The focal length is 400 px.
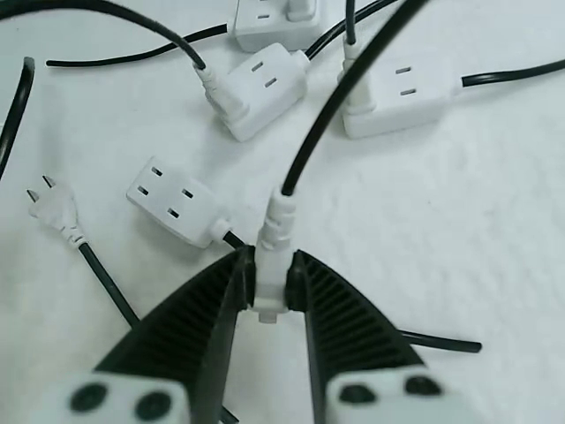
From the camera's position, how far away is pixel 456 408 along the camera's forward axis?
7.1 centimetres

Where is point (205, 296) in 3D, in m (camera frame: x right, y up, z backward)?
(-0.020, -0.024, -0.108)

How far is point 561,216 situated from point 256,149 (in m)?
0.146

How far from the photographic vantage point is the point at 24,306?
9.19 inches

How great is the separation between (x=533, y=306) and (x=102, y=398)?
6.57 inches

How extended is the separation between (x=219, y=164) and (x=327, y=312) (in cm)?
13.9

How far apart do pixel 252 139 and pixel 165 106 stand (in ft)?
0.207

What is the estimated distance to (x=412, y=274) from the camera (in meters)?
0.182

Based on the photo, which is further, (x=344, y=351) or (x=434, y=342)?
(x=434, y=342)

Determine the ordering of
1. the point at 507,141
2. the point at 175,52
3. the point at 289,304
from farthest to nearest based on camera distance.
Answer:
1. the point at 175,52
2. the point at 507,141
3. the point at 289,304

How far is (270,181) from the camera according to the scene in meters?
0.213

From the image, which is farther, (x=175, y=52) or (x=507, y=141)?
(x=175, y=52)

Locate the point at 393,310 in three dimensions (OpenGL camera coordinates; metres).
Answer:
(0.052, -0.047, -0.180)

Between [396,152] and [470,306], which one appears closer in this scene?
[470,306]

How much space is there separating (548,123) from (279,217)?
0.145m

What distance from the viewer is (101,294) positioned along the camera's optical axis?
0.727ft

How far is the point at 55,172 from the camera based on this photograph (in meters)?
0.254

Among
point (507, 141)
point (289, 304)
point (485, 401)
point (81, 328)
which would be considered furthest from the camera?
point (81, 328)

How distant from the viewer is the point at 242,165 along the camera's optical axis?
0.723 feet

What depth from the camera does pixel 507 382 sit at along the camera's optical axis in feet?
0.532

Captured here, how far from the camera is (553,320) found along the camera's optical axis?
0.163 meters

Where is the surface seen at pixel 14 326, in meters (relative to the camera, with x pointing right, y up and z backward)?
(-0.152, -0.069, -0.231)

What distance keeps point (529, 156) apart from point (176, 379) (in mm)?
178
